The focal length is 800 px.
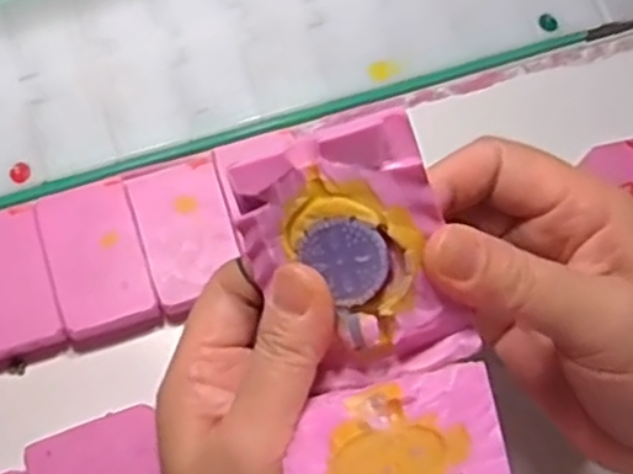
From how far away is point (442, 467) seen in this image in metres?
0.195

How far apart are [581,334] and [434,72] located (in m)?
0.228

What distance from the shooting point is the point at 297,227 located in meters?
0.239

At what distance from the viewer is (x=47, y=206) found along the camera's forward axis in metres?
0.374

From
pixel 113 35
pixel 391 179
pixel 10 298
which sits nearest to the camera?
pixel 391 179

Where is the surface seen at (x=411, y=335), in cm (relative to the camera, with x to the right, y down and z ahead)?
(2.8, 3.0, 24.1)

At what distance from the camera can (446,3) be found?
0.438 metres

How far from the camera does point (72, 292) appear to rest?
36.2cm

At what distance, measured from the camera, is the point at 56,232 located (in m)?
0.370

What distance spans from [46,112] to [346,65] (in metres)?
0.158

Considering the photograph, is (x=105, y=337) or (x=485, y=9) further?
(x=485, y=9)

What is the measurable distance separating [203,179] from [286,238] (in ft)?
0.498

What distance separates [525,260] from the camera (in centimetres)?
23.6

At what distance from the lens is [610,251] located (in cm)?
24.8

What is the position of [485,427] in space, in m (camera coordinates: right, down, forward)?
(0.042, 0.048, 0.204)

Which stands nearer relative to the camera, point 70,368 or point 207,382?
point 207,382

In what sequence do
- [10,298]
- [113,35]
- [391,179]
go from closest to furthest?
[391,179], [10,298], [113,35]

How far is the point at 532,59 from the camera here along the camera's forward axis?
43.8cm

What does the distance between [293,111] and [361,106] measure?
37 mm

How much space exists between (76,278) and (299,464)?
188mm

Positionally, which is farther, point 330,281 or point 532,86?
point 532,86

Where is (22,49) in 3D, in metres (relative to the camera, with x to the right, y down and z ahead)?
(-0.155, -0.098, 0.410)

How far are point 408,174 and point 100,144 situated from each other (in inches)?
8.59
